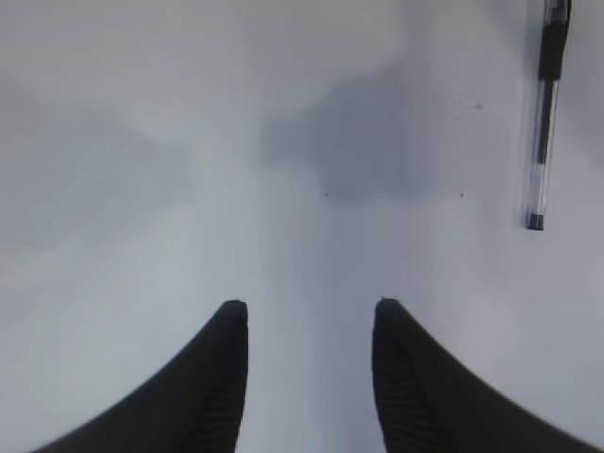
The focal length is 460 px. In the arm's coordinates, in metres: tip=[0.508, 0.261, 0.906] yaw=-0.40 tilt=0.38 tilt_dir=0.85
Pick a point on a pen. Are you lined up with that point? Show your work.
Pen: at (557, 21)
Where the gripper would land: (277, 267)
Error right in the image ≈ 0.152 m
Error up in the image ≈ 0.136 m
Image right, in the arm's axes = (cos(yaw), sin(yaw)) = (cos(-0.40), sin(-0.40)) = (0.921, -0.389)
Image up, in the arm's axes = (-sin(yaw), cos(yaw)) = (0.389, 0.921)
Move = error right * image right + error up * image up = 0.152 * (0.921, -0.389) + 0.136 * (0.389, 0.921) = (0.193, 0.066) m
Goal = tip + move = (0.508, 0.261) + (0.193, 0.066) = (0.701, 0.327) m
Distance to move = sqrt(0.193^2 + 0.066^2) = 0.204 m
Lined up (within 0.02 m)? 0.204 >= 0.02, so no
